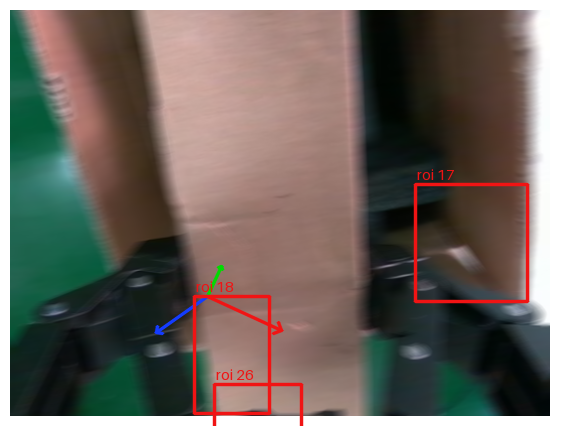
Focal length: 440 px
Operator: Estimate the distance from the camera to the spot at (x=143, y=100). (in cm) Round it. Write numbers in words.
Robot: Forty-three centimetres.
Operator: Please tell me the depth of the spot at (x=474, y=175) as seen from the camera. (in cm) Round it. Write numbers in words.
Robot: Forty centimetres.
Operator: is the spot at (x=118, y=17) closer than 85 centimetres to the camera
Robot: Yes.
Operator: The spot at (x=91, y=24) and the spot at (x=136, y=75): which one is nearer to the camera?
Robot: The spot at (x=91, y=24).
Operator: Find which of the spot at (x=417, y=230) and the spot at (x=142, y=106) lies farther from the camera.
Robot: The spot at (x=417, y=230).
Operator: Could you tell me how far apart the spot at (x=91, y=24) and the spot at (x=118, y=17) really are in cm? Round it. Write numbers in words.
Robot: Six centimetres.
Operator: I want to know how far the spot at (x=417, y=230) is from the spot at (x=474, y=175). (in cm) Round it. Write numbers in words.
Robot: Eleven centimetres.
